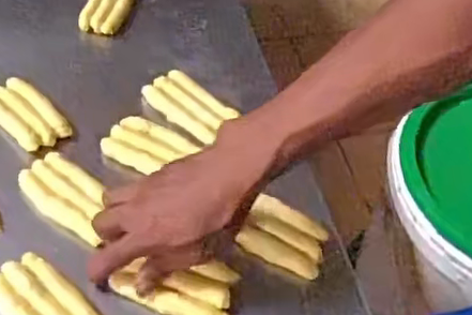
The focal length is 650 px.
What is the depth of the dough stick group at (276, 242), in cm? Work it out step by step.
Endpoints: (247, 218), (323, 259)
True span ~ 7.7 cm
Span in the image = sqrt((323 - 247)**2 + (259 - 218)**2) = 86 px
Distance from the camera = focal length * true span / span in the image = 650 * 7.7 / 86 = 58.2 cm
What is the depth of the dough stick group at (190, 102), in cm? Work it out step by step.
Endpoints: (143, 87), (214, 138)
True span ~ 9.2 cm
Span in the image = sqrt((214 - 143)**2 + (138 - 87)**2) = 87 px
Distance from the camera = focal length * true span / span in the image = 650 * 9.2 / 87 = 68.7 cm
